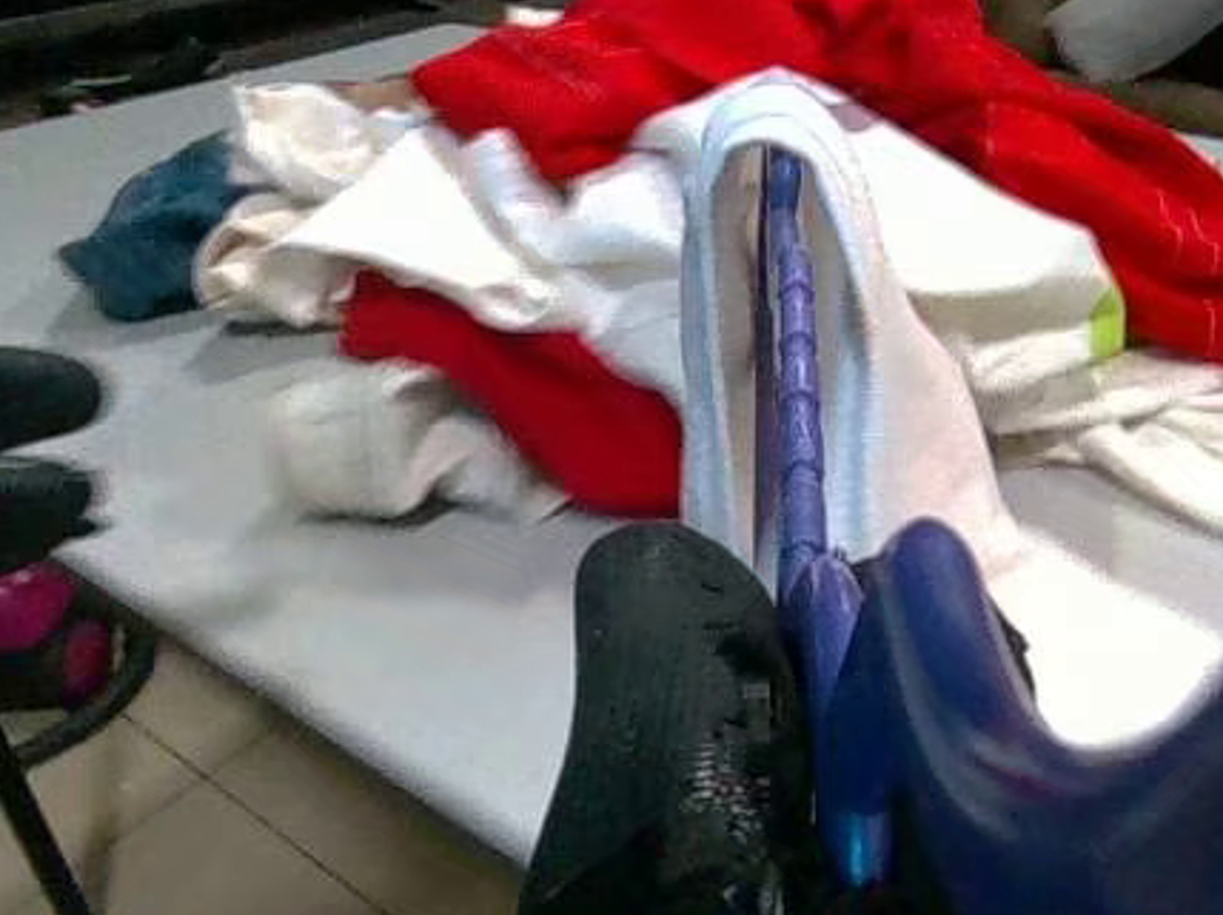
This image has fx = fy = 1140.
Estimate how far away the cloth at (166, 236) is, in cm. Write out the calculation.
True span ~ 9.1 cm
Endpoints: (96, 307), (227, 176)
Span in pixels = sqrt((227 - 96)**2 + (307 - 176)**2) = 185 px
Depth = focal length * true span / span in pixels = 1140 * 9.1 / 185 = 56.1 cm
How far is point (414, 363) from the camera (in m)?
0.39
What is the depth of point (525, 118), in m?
0.40
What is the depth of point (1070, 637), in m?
0.34
